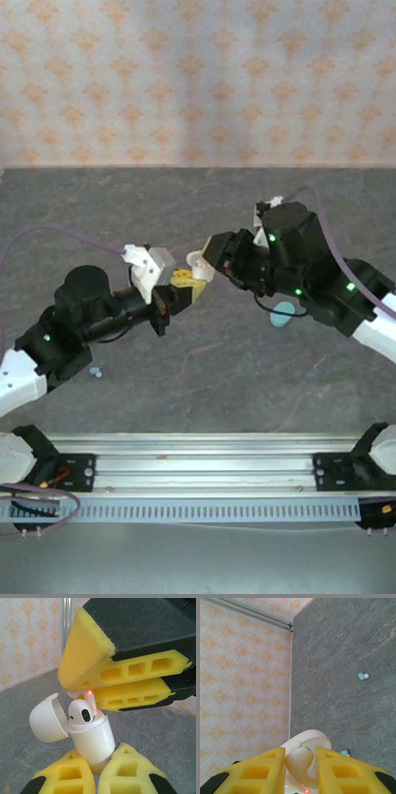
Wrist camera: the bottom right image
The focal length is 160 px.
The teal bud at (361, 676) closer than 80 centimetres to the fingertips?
Yep

